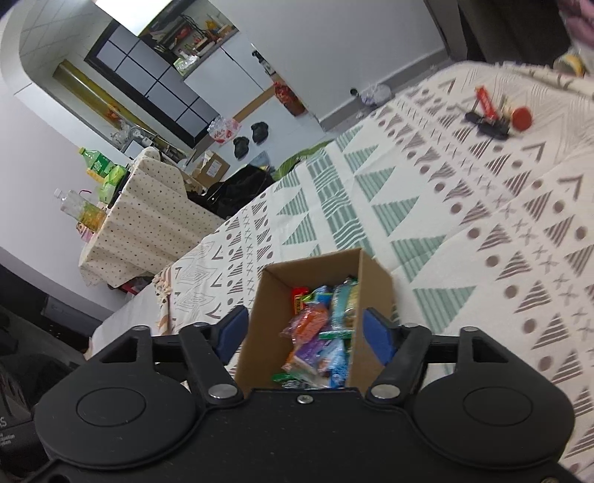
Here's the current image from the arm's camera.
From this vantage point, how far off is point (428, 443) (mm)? ~39 millimetres
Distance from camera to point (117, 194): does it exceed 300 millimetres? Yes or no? yes
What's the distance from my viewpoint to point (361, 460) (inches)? ~1.5 inches
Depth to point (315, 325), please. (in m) ~0.318 metres
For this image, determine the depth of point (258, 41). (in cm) ~111.2 centimetres
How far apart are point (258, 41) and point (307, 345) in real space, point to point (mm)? ~1420 millimetres
